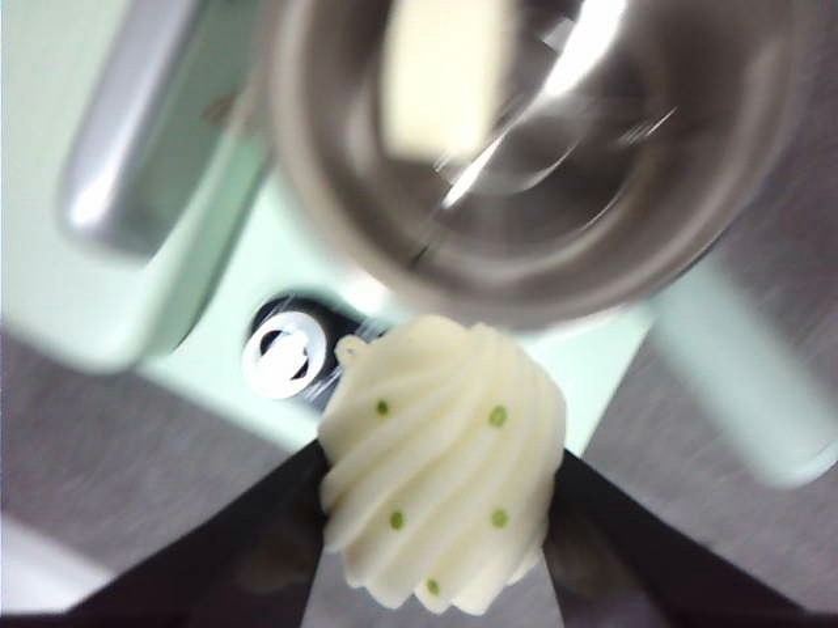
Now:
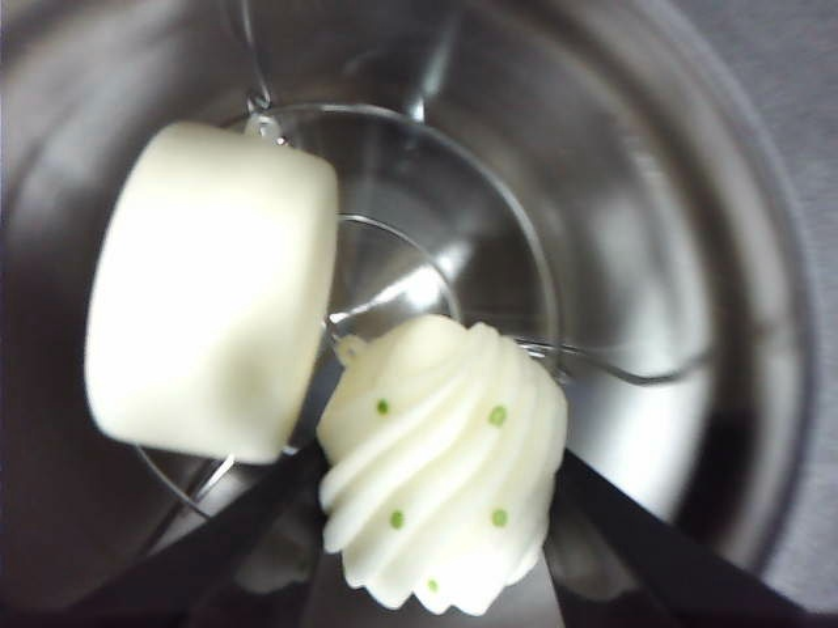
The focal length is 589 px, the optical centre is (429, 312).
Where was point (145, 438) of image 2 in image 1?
[411, 133]
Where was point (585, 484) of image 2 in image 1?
on the gripper
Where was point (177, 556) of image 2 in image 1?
on the gripper
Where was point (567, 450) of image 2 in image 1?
on the gripper
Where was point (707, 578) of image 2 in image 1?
on the gripper
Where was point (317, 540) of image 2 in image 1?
on the gripper
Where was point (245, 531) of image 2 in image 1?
on the gripper
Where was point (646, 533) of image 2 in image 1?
on the gripper
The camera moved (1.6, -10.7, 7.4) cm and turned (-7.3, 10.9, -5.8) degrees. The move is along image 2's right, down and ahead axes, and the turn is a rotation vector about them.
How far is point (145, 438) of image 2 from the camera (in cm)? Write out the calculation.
In image 1: (411, 133)
Lens distortion: small
With the camera's turn undone = (411, 133) rotated by (7.3, -10.9, 5.8) degrees = (317, 35)
Parallax in y = 35 - 438 = -403 px
Pixels from centre = 35 - 312 = -277 px
Depth = (focal length * move down - pixels from centre * move ahead) / parallax = (589 * (-10.7) - (-277) * 7.4) / (-403) = (-6302.3 - (-2049.8)) / (-403) = -4252.5 / (-403) = 10.6 cm
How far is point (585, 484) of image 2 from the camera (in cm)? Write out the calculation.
In image 1: it moves with the camera, so can't triangulate
Estimated depth ~ 9.8 cm
